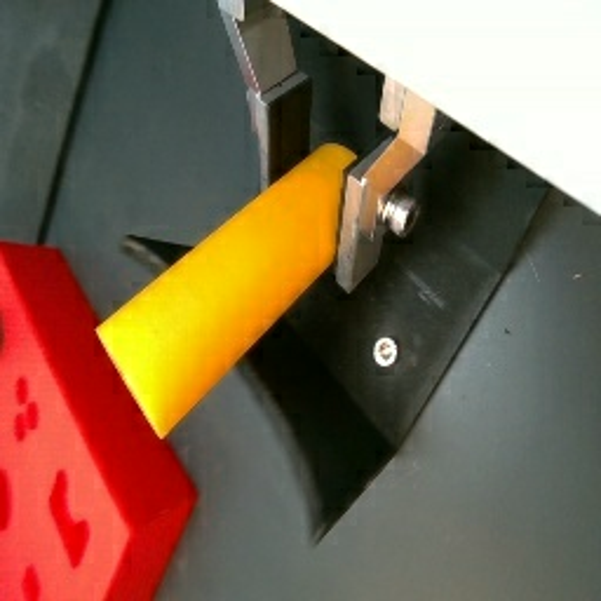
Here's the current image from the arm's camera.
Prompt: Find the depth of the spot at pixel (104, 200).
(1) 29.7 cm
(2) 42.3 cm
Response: 1

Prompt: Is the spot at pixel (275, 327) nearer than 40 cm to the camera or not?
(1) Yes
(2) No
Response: 1

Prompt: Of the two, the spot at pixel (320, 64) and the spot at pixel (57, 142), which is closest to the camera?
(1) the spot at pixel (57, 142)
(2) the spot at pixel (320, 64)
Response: 2

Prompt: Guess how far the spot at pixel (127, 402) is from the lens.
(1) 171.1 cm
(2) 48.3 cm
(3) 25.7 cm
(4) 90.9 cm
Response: 3

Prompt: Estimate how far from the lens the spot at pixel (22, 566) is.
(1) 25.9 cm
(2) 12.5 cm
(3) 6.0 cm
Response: 1

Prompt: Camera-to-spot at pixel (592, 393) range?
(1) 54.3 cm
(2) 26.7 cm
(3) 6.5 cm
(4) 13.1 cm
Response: 4

